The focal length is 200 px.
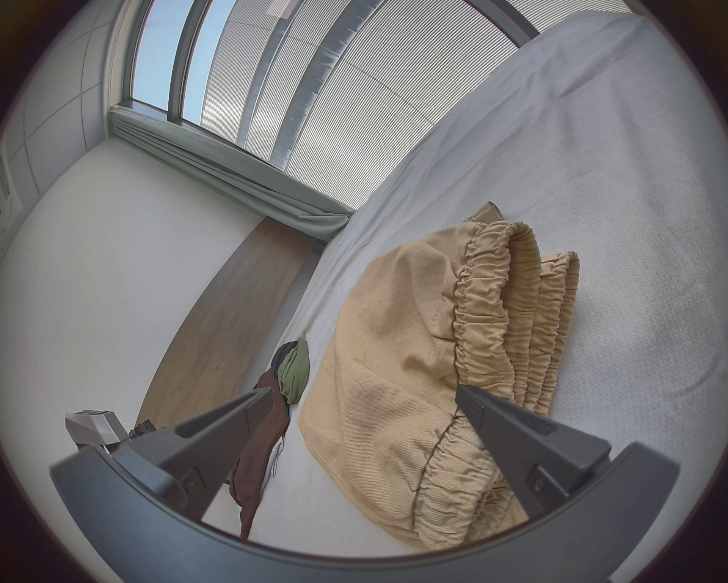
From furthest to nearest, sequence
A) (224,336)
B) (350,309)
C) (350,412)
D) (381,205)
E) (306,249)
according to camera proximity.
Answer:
(306,249), (224,336), (381,205), (350,309), (350,412)

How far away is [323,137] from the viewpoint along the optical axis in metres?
0.855

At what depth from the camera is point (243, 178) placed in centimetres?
97.8

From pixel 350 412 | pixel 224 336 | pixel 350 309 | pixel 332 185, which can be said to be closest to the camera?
pixel 350 412

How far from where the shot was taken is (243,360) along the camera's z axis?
81.9cm

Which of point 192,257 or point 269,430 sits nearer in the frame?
point 269,430

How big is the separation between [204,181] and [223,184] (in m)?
0.269

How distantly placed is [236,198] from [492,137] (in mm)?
1453

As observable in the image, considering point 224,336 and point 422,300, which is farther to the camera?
point 224,336

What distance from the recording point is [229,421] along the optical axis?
5.4 cm

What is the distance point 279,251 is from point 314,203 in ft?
1.193

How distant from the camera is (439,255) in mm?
123

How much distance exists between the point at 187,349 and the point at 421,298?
3.452 feet

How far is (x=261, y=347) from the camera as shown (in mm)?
895

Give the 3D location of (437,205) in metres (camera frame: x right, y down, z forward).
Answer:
(0.110, -0.128, 0.266)

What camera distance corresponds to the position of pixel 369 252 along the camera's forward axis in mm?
438

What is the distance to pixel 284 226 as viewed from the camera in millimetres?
1253

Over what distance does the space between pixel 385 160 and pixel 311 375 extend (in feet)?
3.415

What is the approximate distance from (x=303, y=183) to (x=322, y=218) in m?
0.237

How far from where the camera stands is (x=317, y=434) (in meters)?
0.145

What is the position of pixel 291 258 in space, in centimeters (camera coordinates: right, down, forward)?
(-44.7, -21.3, 118.6)

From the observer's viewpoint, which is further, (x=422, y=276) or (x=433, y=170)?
(x=433, y=170)

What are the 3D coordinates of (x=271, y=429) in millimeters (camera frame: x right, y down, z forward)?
(-196, 291, 344)
